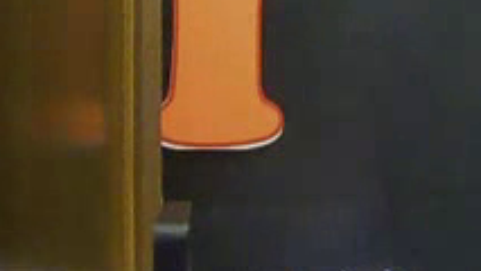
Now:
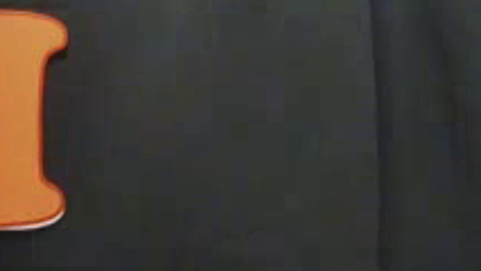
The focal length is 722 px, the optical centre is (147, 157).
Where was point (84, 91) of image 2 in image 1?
[302, 6]
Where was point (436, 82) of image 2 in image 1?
out of view
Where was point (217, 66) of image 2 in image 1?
out of view
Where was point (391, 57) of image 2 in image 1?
out of view
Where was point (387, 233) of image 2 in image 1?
out of view
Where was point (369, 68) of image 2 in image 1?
out of view
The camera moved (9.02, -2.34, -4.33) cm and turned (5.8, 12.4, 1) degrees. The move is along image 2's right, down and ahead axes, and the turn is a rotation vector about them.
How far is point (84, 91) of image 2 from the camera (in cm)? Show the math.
In image 1: (302, 6)
Lens distortion: too large to triangulate
Depth by eye ~ 98.9 cm
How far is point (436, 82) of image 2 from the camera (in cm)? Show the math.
In image 1: out of view, so can't triangulate
Depth by eye ~ 99.2 cm
